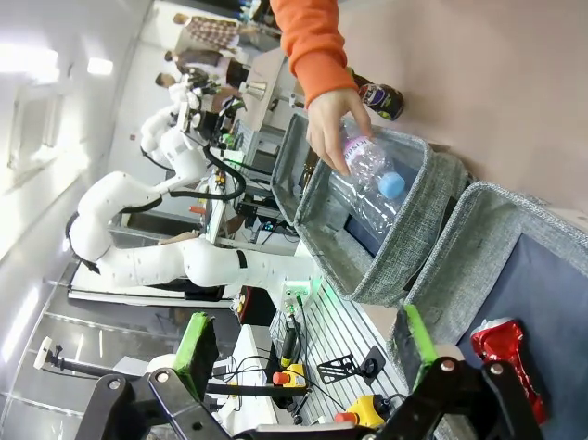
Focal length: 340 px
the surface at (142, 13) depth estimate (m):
4.07
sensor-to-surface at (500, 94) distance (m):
0.36
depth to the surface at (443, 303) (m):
0.37
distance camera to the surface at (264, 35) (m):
4.24
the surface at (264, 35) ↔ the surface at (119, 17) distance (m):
2.04
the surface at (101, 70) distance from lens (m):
3.52
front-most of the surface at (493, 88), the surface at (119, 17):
surface at (493, 88)
